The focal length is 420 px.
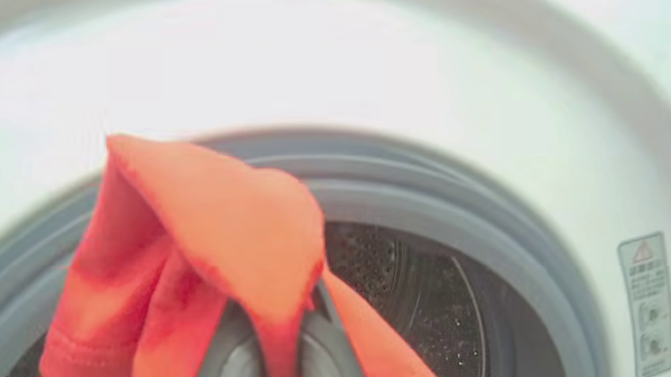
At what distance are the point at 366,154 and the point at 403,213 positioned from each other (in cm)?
2.5

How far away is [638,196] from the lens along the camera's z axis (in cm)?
18.4

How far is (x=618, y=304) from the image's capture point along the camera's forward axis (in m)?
0.193

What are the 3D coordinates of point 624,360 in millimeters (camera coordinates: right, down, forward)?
(124, 74, 201)

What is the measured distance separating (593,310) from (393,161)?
11.2 centimetres

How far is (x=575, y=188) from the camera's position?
0.174 meters

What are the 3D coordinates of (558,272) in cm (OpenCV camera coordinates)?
(8.3, 3.2, 17.4)

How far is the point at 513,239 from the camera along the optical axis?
0.536 ft

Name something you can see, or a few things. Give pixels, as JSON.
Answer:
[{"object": "clothes", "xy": [230, 225]}]

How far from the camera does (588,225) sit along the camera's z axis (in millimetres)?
179

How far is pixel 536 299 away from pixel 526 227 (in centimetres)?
2.9

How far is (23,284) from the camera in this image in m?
0.115

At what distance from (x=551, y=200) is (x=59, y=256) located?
0.562ft

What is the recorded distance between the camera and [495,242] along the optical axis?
16.0cm

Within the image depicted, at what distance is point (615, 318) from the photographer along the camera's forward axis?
0.637 ft
